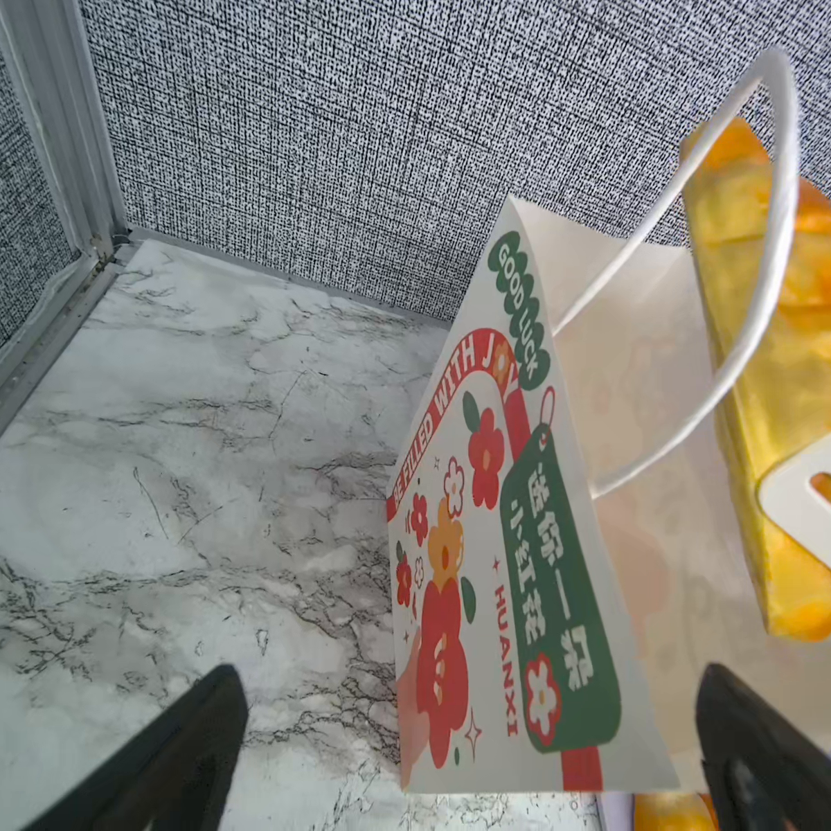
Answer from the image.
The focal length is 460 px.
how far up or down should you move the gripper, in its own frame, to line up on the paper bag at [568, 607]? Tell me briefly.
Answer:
Go 2.0 cm down.
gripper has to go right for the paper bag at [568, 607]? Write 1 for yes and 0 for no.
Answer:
1
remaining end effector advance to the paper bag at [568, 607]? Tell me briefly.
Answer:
3.8 cm forward.
